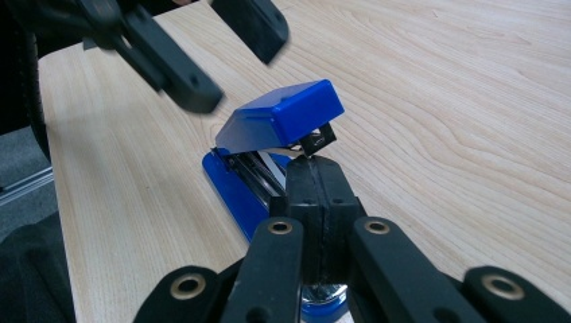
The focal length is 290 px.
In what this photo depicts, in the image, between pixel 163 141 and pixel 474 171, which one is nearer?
pixel 474 171

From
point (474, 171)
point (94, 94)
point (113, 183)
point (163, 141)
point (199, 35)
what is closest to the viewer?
point (474, 171)

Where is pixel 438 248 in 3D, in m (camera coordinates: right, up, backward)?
(0.081, -0.046, -0.154)

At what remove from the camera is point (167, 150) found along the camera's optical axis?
234 mm

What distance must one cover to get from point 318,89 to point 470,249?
132 mm

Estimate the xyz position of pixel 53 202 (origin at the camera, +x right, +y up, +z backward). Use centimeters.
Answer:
(-84.6, -15.1, -106.0)

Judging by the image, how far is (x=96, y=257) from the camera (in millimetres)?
175

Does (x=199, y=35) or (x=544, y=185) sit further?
(x=199, y=35)

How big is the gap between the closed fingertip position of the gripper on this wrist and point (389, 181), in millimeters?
95

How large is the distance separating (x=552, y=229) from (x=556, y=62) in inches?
7.03

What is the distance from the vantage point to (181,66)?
104 millimetres

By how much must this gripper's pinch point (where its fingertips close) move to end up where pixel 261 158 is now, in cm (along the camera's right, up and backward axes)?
(-2.2, 0.8, -5.6)

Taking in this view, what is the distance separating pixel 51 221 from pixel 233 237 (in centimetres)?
23.5

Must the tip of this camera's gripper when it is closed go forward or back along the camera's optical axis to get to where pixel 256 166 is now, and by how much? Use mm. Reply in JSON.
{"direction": "forward", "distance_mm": 56}

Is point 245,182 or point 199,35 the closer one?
point 245,182

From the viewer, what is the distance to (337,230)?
0.07 metres

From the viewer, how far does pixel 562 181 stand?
17.2 cm

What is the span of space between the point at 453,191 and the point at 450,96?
99 millimetres

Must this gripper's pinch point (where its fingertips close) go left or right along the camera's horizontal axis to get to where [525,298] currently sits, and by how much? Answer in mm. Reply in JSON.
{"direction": "right", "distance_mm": 34}

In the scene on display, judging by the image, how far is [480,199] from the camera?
6.69 inches

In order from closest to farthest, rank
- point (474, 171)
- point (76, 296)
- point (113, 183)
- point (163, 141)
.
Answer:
point (76, 296)
point (474, 171)
point (113, 183)
point (163, 141)

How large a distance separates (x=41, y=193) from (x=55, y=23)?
1.32 m

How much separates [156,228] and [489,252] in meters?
0.19

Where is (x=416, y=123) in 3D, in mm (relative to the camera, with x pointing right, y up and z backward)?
(100, 29, -220)

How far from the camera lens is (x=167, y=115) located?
0.27 meters

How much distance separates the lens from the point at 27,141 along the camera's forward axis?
1327 millimetres

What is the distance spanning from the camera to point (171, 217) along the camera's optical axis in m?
0.19
